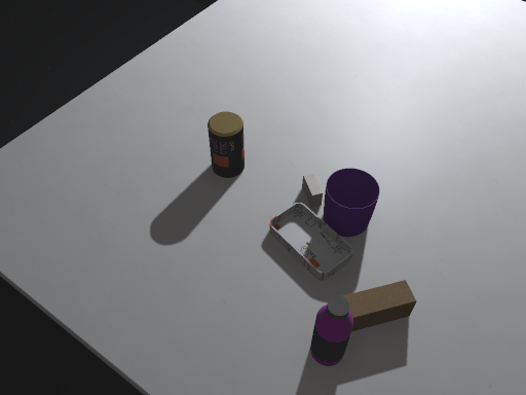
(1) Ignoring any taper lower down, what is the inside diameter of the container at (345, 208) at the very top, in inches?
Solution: ~3.6 in
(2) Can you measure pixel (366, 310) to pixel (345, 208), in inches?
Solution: ~6.9 in
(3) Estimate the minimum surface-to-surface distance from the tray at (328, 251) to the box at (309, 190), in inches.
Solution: ~0.7 in
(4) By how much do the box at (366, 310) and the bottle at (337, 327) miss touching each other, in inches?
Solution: ~0.3 in
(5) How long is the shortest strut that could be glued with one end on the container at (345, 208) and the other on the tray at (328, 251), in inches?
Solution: ~0.3 in
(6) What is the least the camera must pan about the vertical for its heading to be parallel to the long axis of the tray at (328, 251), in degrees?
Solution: ~41°
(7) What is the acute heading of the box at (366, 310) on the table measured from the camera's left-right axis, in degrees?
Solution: ~16°
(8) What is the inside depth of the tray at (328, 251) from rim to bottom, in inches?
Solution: ~0.9 in
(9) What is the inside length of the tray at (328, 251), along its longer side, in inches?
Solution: ~5.5 in
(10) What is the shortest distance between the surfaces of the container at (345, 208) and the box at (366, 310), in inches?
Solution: ~5.0 in
